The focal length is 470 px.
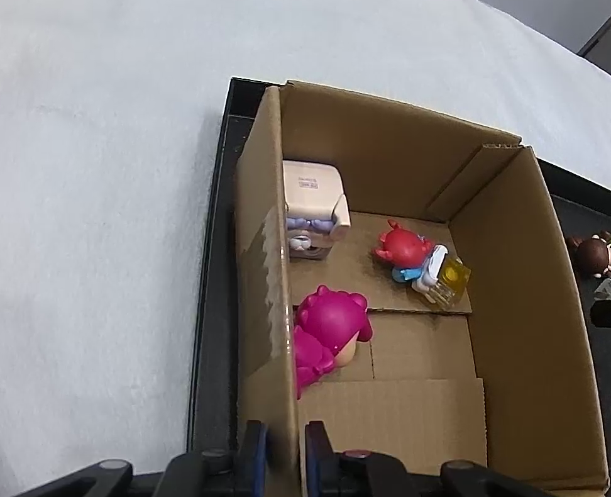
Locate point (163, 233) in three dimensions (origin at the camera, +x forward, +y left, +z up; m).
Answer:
(0.282, 0.087, 0.011)

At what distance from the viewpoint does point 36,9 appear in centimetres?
36.1

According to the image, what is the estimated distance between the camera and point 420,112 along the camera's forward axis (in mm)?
241

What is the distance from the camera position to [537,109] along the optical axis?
1.587 feet

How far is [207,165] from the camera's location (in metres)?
0.315

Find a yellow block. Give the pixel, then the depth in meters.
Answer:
(451, 279), 0.279 meters

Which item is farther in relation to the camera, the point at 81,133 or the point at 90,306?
the point at 81,133

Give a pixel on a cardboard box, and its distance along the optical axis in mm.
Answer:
(530,310), 244 mm

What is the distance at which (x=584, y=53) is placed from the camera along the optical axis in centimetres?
146.9

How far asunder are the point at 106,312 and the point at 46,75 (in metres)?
0.217

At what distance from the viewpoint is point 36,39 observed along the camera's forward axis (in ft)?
1.120

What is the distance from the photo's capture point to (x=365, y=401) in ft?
0.818

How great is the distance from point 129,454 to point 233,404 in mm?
63

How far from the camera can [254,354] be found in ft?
0.673

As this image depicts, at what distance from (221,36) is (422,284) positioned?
0.281 meters

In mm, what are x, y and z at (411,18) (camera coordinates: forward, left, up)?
(492, -123, 271)

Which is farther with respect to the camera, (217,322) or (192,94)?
(192,94)

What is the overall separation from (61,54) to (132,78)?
0.249 feet

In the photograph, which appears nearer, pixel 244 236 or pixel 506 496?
pixel 506 496
